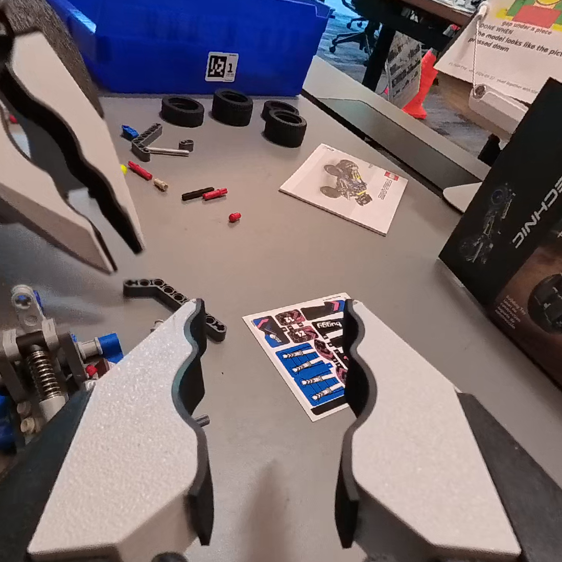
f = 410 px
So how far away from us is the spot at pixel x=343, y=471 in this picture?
69 mm
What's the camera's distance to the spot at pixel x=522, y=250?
292 mm
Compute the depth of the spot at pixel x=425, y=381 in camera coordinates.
92 mm
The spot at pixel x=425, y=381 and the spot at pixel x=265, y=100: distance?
542 mm
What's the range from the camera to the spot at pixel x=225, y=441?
182 mm
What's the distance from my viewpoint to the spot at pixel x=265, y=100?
572 mm
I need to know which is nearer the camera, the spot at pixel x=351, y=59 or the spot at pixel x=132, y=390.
the spot at pixel x=132, y=390
